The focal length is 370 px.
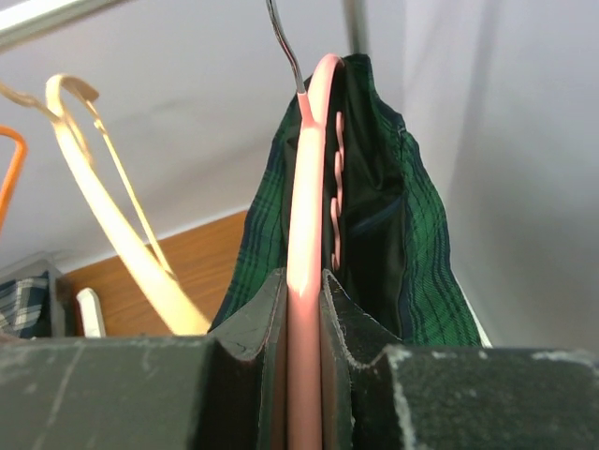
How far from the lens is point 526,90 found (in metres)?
0.342

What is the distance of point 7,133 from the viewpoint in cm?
55.3

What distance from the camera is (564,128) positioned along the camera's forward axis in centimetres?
31.2

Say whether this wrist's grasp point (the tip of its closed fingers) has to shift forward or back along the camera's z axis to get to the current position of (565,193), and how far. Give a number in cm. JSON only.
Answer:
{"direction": "forward", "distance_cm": 18.7}

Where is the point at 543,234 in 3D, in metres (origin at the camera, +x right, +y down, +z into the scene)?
(0.253, 0.004, 0.390)

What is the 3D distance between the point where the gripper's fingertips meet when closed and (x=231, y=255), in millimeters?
636

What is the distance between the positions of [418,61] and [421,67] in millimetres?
13

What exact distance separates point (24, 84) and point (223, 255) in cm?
42.6

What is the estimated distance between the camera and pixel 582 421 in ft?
0.096

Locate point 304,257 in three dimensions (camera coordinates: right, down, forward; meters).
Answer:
(-0.001, 0.009, 0.124)

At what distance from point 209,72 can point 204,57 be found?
24 mm

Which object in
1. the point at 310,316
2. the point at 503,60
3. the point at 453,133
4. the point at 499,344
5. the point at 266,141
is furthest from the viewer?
the point at 266,141

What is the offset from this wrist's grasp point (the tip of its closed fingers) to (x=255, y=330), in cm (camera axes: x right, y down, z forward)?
(-1.1, 0.5, -6.4)

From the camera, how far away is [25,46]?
1.541 feet

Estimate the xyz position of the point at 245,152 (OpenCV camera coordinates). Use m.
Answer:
(-0.117, -0.150, 0.705)

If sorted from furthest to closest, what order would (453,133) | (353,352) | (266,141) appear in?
1. (266,141)
2. (453,133)
3. (353,352)

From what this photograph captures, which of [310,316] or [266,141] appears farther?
[266,141]

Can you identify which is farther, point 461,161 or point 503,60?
point 461,161

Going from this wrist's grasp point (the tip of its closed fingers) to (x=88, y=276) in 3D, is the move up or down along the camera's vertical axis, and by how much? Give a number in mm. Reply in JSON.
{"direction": "down", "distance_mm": 82}

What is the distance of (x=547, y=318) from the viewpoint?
17.05 inches

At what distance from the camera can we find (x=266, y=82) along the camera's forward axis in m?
0.598

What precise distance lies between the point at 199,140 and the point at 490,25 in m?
0.479

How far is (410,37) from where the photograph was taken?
1.848 feet

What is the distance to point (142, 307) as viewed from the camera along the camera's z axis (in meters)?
0.745

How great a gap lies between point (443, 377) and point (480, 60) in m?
0.451

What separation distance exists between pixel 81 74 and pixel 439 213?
540 mm

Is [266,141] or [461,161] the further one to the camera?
[266,141]
